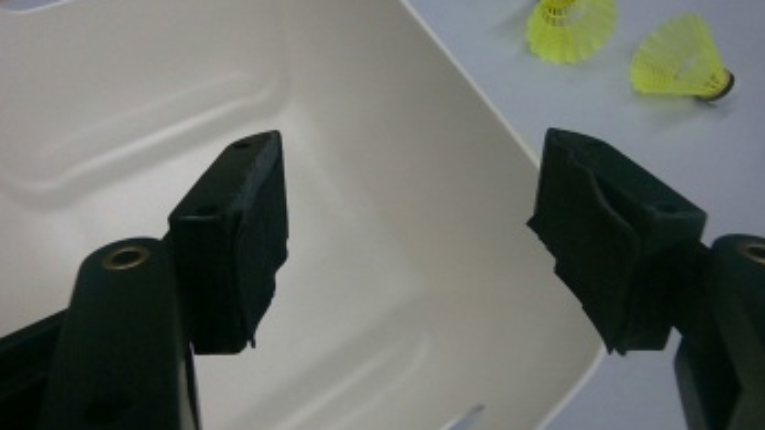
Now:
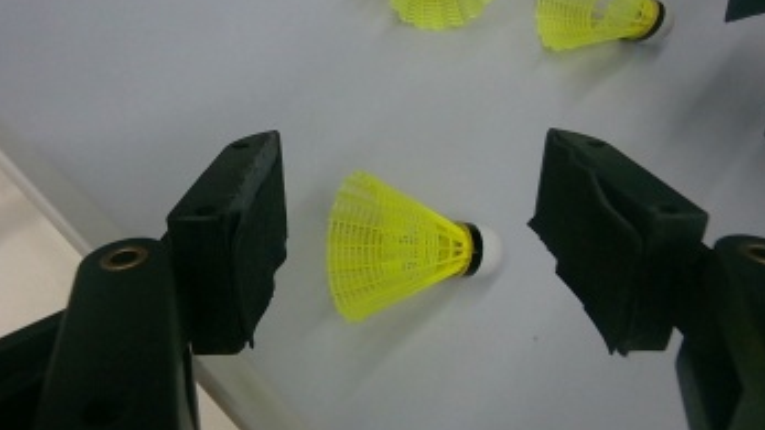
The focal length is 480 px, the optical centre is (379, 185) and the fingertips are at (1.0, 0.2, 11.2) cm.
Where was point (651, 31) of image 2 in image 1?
[721, 94]
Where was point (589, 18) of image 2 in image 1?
[672, 77]
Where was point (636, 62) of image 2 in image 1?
[706, 117]
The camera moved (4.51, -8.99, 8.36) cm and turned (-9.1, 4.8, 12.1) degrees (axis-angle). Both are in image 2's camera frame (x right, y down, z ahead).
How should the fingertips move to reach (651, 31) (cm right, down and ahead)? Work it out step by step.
Match in image 1: (721, 94)
Lens distortion: small
Corrected for the turn = (721, 94) rotated by (9.1, -4.8, -12.1) degrees = (646, -48)
Shift in y = -48 - 31 = -79 px
Pixels from centre = -48 - 185 = -233 px
Depth = (focal length * move down - pixels from centre * move ahead) / shift = (480 * (-8.99) - (-233) * 8.36) / (-79) = (-4315.2 - (-1947.88)) / (-79) = -2367.32 / (-79) = 30.0 cm
Right of the camera: about 17.2 cm
Down from the camera: about -9.7 cm
Offset = (right, down, depth) - fingertips = (17.2, -9.7, 30.0) - (1.0, 0.2, 11.2) = (16.2, -9.9, 18.8) cm
Between the fingers? no
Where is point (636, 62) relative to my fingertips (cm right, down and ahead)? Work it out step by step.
Match in image 1: (706, 117)
Lens distortion: small
Corrected for the turn = (706, 117) rotated by (9.1, -4.8, -12.1) degrees = (635, -21)
Shift in y = -21 - 62 = -83 px
Pixels from centre = -21 - 185 = -206 px
Depth = (focal length * move down - pixels from centre * move ahead) / shift = (480 * (-8.99) - (-206) * 8.36) / (-83) = (-4315.2 - (-1722.16)) / (-83) = -2593.04 / (-83) = 31.2 cm
Right of the camera: about 16.8 cm
Down from the camera: about -8.1 cm
Offset = (right, down, depth) - fingertips = (16.8, -8.1, 31.2) - (1.0, 0.2, 11.2) = (15.8, -8.3, 20.0) cm
Between the fingers? no
